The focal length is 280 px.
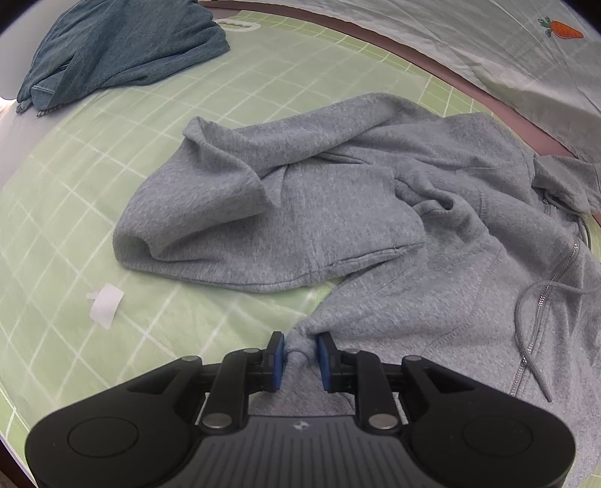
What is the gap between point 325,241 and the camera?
0.576ft

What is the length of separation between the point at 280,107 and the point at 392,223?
16.8cm

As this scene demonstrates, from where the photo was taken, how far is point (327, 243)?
175 millimetres

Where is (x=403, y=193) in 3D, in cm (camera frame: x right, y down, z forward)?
(8.1, -6.1, 20.1)

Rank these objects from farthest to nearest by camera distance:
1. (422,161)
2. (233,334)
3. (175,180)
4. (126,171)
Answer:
(422,161), (126,171), (233,334), (175,180)

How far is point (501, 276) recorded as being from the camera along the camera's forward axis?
0.182 m

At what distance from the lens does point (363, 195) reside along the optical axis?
19.4 centimetres

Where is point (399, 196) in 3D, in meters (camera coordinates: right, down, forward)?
(0.077, -0.059, 0.202)

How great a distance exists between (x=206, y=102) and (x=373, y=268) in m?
0.232

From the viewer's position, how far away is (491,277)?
0.177 metres

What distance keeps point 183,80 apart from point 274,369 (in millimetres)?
325

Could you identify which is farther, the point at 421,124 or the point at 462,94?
the point at 462,94

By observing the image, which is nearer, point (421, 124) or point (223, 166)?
point (223, 166)

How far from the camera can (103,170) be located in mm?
196

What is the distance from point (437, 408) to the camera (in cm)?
6.0

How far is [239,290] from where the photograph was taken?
176 mm

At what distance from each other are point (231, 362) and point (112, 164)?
0.731ft

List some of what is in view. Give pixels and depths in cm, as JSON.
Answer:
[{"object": "drawstring", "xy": [519, 323], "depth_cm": 18.2}, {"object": "grey hoodie", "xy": [338, 210], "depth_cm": 18.5}, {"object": "green grid mat", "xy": [113, 158], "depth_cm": 20.2}]
